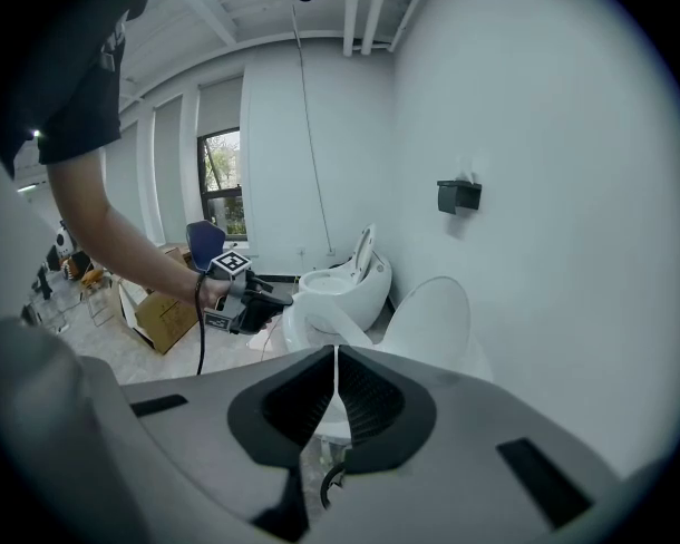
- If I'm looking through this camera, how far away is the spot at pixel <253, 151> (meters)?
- 1.448 m
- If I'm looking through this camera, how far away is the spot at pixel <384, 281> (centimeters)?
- 111.6 cm
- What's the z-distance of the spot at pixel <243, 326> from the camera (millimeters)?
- 328 mm
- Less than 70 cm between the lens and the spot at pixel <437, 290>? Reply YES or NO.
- YES
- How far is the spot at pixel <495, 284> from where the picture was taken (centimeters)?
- 48.2 cm
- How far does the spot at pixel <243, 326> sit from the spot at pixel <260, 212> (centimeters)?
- 173.3 cm
